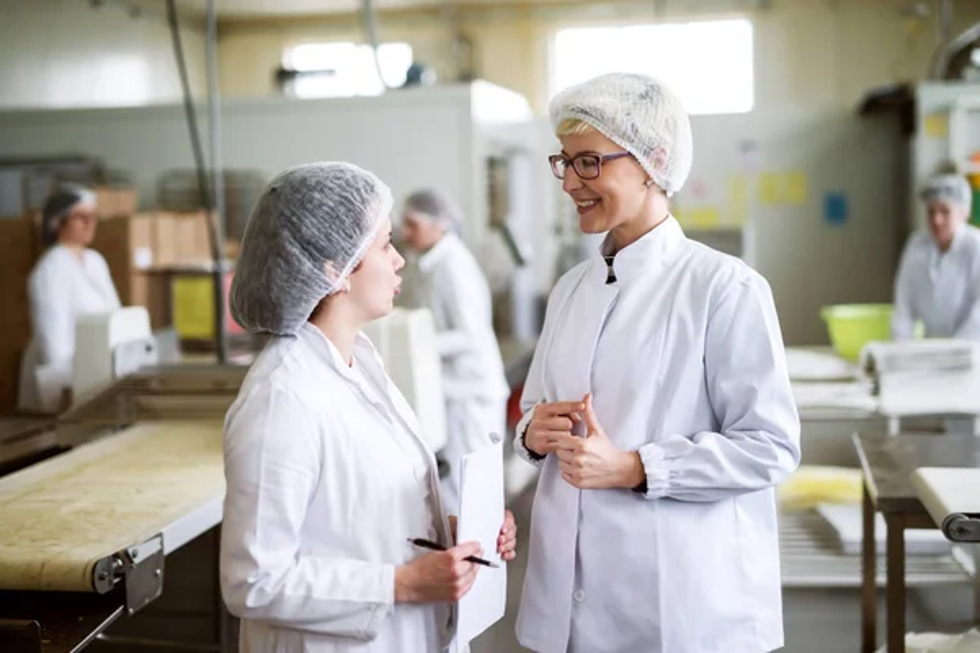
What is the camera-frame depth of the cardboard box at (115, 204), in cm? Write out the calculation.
Opposite edges: (97, 202), (137, 202)
True size parallel to the image plane ≈ 18.8 cm
Apparent size = 137 - 97 = 40 px
Focal length ≈ 1160 px
Distance from the camera = focal length · true size / apparent size = 1160 · 18.8 / 40 = 545.2 cm
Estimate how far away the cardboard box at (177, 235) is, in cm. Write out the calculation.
Opposite edges: (152, 241), (209, 241)
True size parallel to the image plane ≈ 26.5 cm
Apparent size = 209 - 152 = 57 px
Distance from the camera = focal length · true size / apparent size = 1160 · 26.5 / 57 = 539.3 cm
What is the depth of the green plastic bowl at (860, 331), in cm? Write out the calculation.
Opposite edges: (819, 312), (892, 312)
True size parallel to the image plane ≈ 28.2 cm
Apparent size = 892 - 819 = 73 px
Distance from the camera = focal length · true size / apparent size = 1160 · 28.2 / 73 = 448.1 cm
